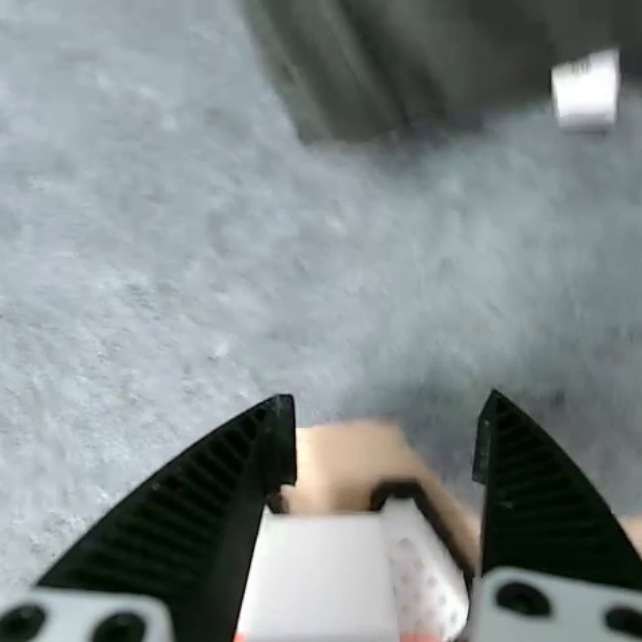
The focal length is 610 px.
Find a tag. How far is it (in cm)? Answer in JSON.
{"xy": [585, 87], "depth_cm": 15.8}
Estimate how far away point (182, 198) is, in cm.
17.6
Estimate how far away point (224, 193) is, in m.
0.176
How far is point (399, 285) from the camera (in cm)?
18.9
